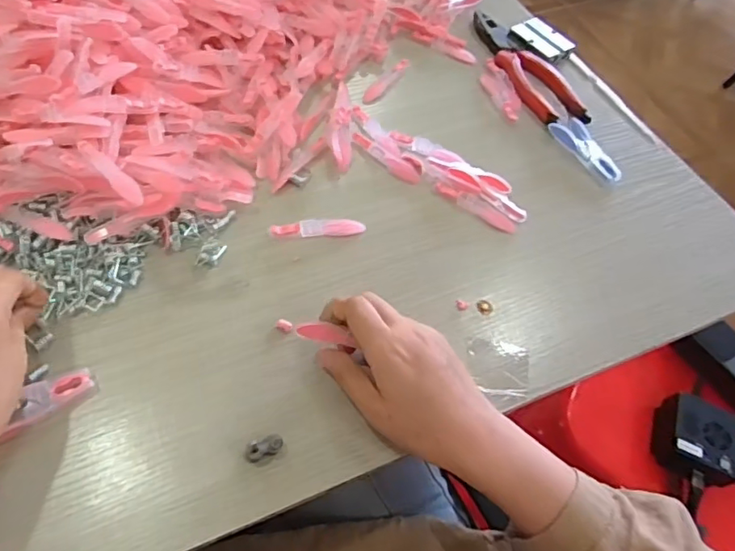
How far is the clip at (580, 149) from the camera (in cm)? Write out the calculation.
Edge pixels: (557, 120), (620, 179)
Physical size across the view: about 8.2 cm
Size in pixels = sqrt((620 - 557)^2 + (179 - 120)^2) = 86 px
Focal length: about 540 px
Distance from the camera = focal length * physical size / size in pixels = 540 * 8.2 / 86 = 51.5 cm
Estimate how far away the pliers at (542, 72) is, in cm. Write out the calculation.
Edge pixels: (474, 13), (558, 119)
Physical size across the view: about 15.0 cm
Size in pixels = sqrt((558 - 474)^2 + (119 - 13)^2) = 135 px
Distance from the camera = focal length * physical size / size in pixels = 540 * 15.0 / 135 = 60.0 cm
